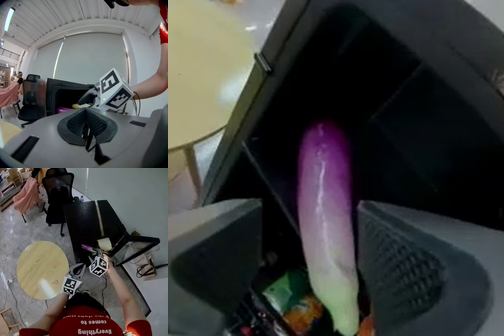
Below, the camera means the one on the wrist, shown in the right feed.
What's the distance from my viewpoint to the purple eggplant near x=325, y=199? Reply in plain English. The camera is 16.6 centimeters from the purple eggplant near x=325, y=199.
Which lies at a shorter distance from the camera: the spot at pixel x=374, y=229 or the spot at pixel x=339, y=273? Reply in plain English. The spot at pixel x=374, y=229, it seems.
When you look at this photo, can you tell me which of the two, the spot at pixel x=329, y=235 or the spot at pixel x=243, y=11, is positioned farther away from the camera that took it? Reply in plain English. It's the spot at pixel x=243, y=11.
Given 3 centimeters, is the spot at pixel x=201, y=228 nearer the camera than that? nope
I'm trying to figure out if the spot at pixel x=204, y=135 or the spot at pixel x=277, y=255 is closer to the camera. Which? Reply in plain English. The nearer one is the spot at pixel x=204, y=135.
So how far is the purple eggplant near x=325, y=199 from the spot at pixel x=243, y=11? Reply in plain English. 258.0 centimeters or so.
